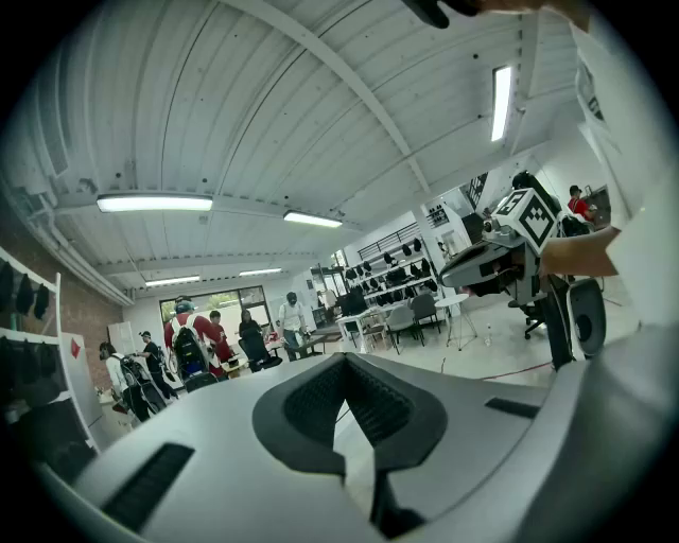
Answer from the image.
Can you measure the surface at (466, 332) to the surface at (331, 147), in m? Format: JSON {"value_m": 3.31}
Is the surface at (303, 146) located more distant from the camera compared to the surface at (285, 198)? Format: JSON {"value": false}
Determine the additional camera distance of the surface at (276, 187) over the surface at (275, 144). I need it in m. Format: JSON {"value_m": 0.64}
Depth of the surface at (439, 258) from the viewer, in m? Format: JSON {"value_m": 3.12}
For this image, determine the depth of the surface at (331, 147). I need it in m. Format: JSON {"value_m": 1.66}
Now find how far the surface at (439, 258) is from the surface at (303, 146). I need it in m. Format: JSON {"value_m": 3.19}
